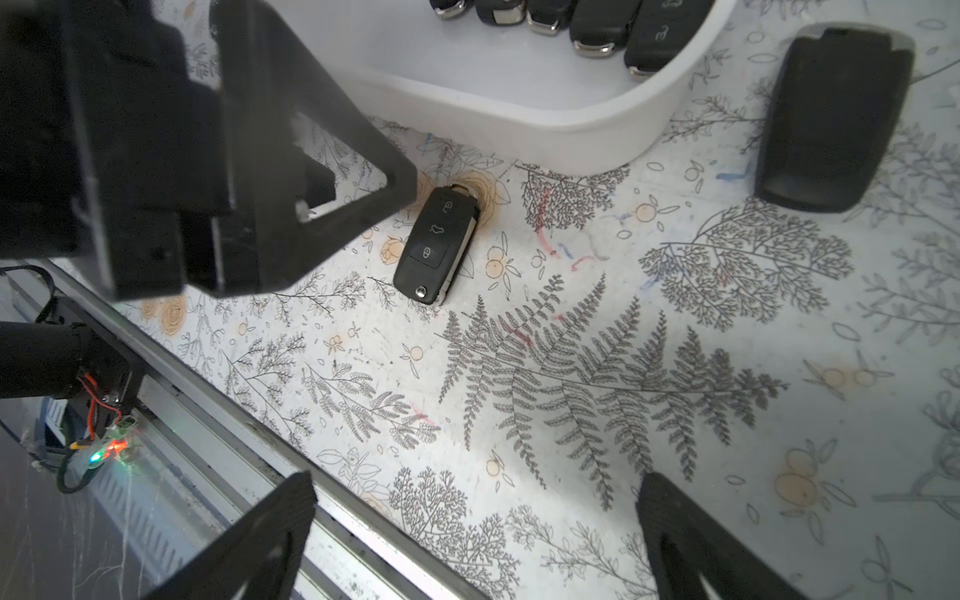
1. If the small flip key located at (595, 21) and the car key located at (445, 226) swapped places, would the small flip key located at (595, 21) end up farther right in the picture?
no
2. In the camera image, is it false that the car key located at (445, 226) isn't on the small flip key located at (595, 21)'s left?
yes
